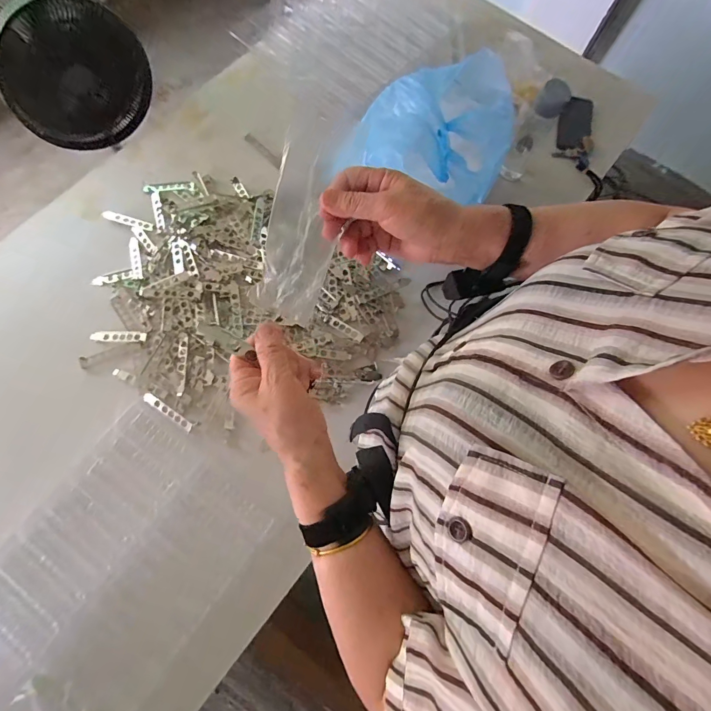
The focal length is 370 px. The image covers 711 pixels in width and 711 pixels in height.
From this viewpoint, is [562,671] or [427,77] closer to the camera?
[562,671]

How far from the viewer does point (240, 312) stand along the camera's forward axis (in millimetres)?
749

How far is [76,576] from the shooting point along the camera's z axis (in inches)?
23.31

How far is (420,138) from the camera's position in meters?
0.638

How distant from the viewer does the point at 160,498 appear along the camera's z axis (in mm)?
646

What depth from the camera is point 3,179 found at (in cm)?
151.1

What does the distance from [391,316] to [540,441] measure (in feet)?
1.879

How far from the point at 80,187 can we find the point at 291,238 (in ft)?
1.544

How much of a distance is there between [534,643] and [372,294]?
63.0 centimetres

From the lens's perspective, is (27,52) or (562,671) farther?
(27,52)

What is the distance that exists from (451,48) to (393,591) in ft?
3.609

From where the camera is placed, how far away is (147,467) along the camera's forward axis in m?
0.678

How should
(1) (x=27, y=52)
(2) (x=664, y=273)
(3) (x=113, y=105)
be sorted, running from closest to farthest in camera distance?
(2) (x=664, y=273), (1) (x=27, y=52), (3) (x=113, y=105)

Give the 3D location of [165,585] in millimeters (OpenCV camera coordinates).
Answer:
(-301, 365, 588)

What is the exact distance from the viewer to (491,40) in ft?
3.028

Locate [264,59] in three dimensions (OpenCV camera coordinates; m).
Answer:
(-0.199, -0.649, 0.815)

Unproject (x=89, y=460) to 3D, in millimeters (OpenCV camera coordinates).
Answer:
(-464, 183, 647)

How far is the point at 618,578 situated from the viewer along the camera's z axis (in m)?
0.151

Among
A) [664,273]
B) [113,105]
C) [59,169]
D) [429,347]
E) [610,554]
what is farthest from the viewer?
[59,169]

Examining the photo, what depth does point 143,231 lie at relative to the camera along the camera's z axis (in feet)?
2.549

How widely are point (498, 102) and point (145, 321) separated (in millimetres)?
777

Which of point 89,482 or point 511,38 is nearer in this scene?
point 89,482

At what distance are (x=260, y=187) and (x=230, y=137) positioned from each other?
0.166 metres
